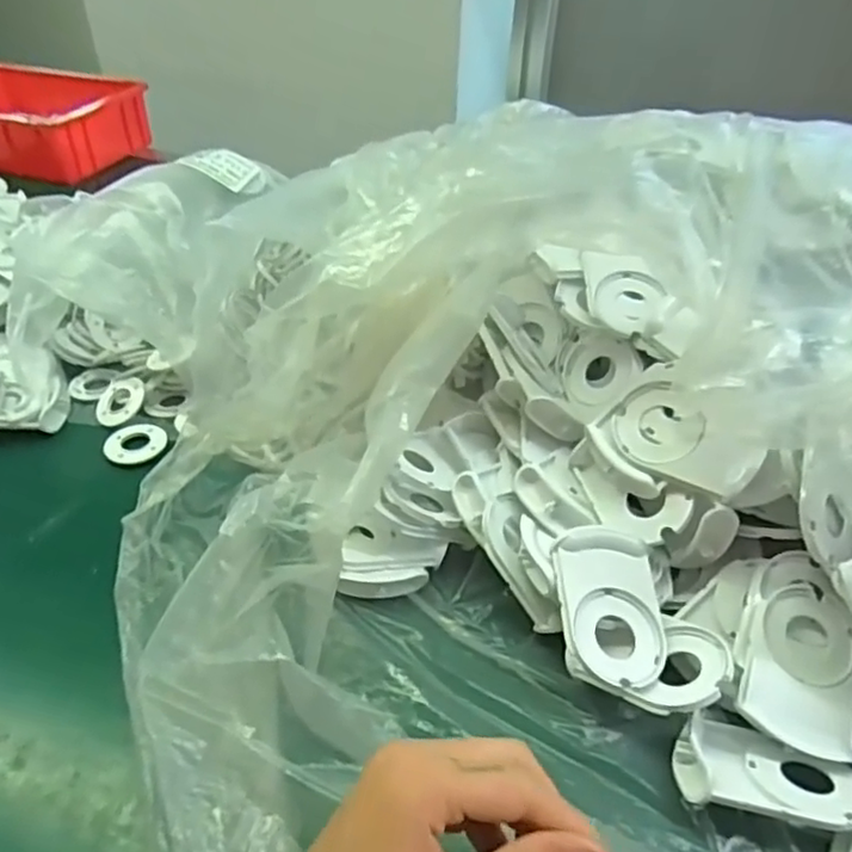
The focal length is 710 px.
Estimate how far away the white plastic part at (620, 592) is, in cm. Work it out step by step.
Endpoints: (594, 526), (625, 690)
Actual span ≈ 9.0 cm
Span in pixels = √((625 - 594)² + (690 - 526)²) = 167 px
Distance = focal length · actual span / span in pixels = 710 · 9.0 / 167 = 38.3 cm
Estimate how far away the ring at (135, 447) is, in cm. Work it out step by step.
Endpoints: (103, 453), (168, 437)
Actual span ≈ 5.1 cm
Span in pixels = √((168 - 103)² + (453 - 437)²) = 67 px
Distance = focal length · actual span / span in pixels = 710 · 5.1 / 67 = 54.0 cm
